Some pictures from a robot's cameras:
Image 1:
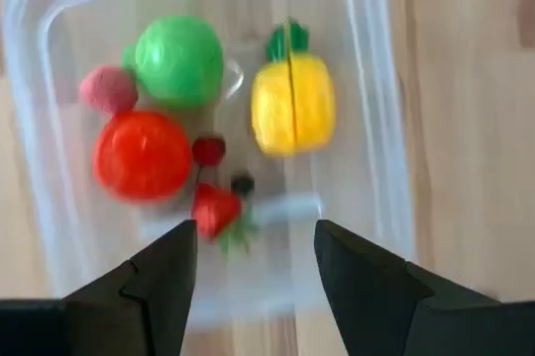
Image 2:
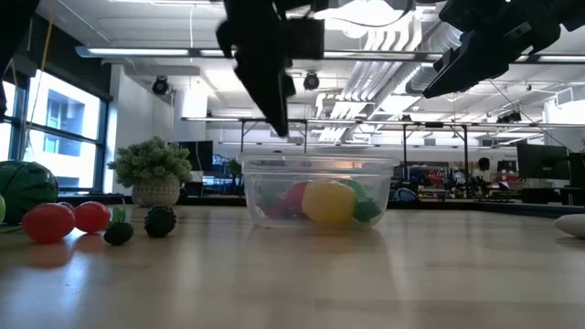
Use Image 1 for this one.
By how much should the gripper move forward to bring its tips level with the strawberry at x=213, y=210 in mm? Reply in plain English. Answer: Estimated 84 millimeters.
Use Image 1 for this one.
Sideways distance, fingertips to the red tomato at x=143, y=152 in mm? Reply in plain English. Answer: Looks like 58 millimeters to the left.
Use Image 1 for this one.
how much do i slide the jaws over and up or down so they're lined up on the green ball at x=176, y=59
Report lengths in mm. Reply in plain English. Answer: That's 40 millimeters to the left and 58 millimeters up.
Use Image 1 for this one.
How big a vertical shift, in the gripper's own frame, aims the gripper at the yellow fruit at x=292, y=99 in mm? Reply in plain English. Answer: Should be 38 millimeters up.
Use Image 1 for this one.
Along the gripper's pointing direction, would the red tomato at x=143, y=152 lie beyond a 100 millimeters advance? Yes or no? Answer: no
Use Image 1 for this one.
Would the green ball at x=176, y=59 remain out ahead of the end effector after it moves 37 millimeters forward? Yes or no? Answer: yes
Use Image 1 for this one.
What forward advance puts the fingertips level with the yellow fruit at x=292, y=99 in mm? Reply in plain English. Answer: The yellow fruit at x=292, y=99: 78 millimeters.
